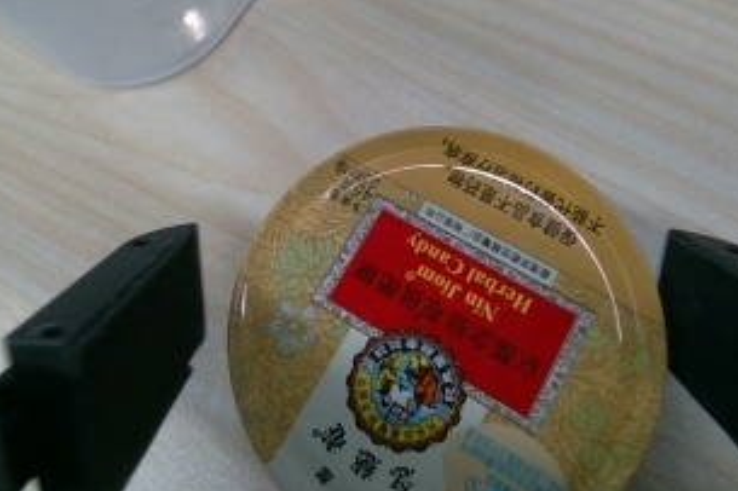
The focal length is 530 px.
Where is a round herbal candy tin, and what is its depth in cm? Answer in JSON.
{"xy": [448, 347], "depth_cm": 8.3}
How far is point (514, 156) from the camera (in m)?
0.091
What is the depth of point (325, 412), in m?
0.081
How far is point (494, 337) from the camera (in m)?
0.083
